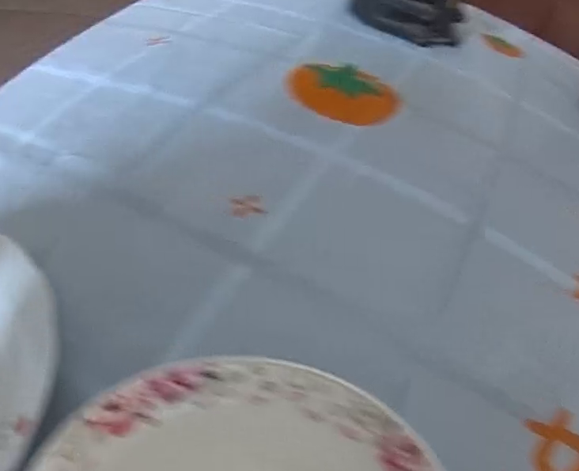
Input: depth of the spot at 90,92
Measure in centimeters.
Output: Approximately 37.2 cm.
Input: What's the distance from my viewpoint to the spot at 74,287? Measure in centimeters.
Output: The spot at 74,287 sits about 24.4 cm away.
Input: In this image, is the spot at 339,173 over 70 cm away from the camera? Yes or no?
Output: No.
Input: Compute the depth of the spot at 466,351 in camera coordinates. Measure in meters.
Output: Roughly 0.240 m.
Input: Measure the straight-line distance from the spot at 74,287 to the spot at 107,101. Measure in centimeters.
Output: It's about 18.4 cm.
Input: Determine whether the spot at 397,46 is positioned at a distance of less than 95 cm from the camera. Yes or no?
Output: Yes.
